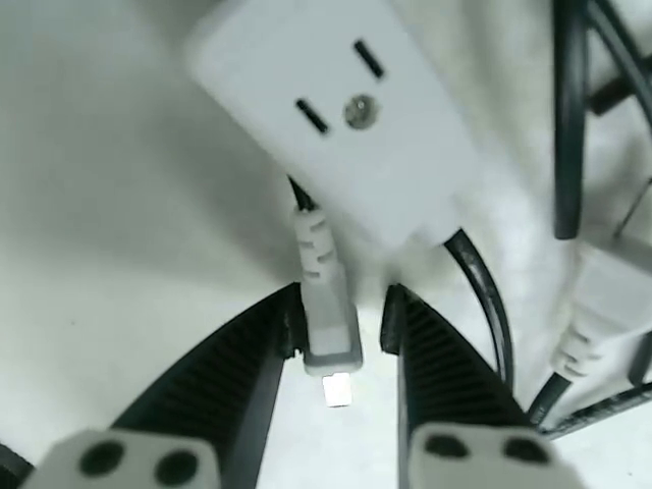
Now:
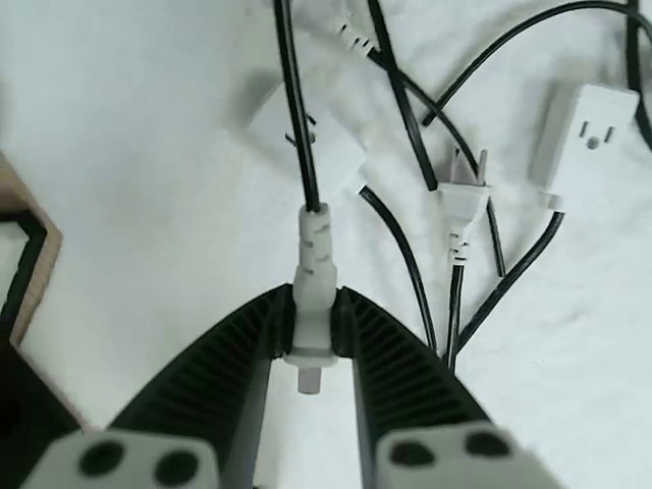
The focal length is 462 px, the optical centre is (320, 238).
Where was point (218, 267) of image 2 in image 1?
[142, 301]
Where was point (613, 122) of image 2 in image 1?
out of view
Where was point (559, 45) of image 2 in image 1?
out of view
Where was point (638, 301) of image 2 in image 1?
out of view
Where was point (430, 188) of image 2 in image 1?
[561, 238]
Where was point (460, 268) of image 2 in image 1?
[567, 382]
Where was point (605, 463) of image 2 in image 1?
out of view
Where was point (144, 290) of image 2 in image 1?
[22, 316]
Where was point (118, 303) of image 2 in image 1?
out of view
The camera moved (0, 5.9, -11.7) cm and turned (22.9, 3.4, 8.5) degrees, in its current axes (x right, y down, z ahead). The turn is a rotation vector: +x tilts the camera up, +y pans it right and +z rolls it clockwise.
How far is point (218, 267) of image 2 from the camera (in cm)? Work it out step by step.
In image 1: (142, 301)
Lens distortion: small
With the camera's turn undone = (142, 301) rotated by (-22.9, -3.4, -8.5) degrees = (105, 552)
Parallax in y = 552 − 267 = 285 px
Pixels from centre = 552 − 238 = 314 px
Depth = (focal length × move down − pixels from centre × move ahead) ÷ parallax = (462 × 5.9 − 314 × (-11.7)) ÷ 285 = (2725.8 − (-3673.8)) ÷ 285 = 6399.6 ÷ 285 = 22.5 cm
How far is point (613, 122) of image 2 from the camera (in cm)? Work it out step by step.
In image 1: out of view, so can't triangulate
Estimated depth ≈ 20.2 cm
